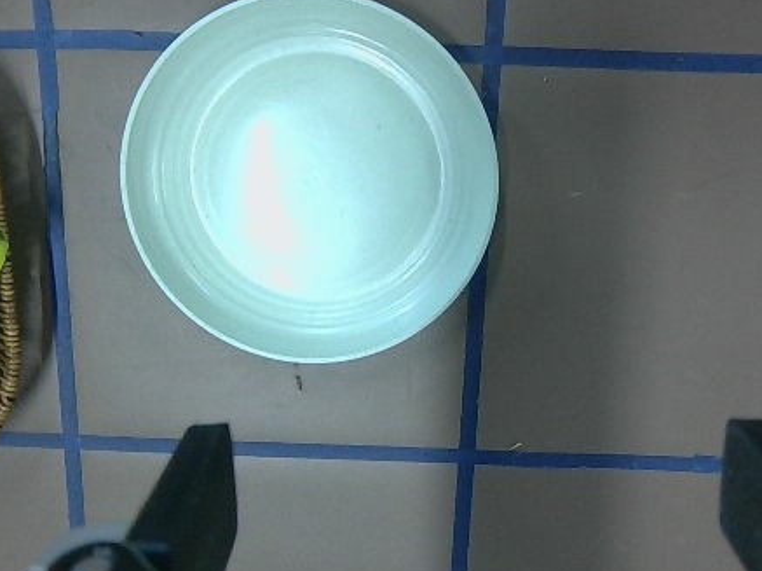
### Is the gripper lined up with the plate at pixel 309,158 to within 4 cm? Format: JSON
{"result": false}

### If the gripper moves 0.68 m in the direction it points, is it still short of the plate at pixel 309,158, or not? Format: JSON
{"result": false}

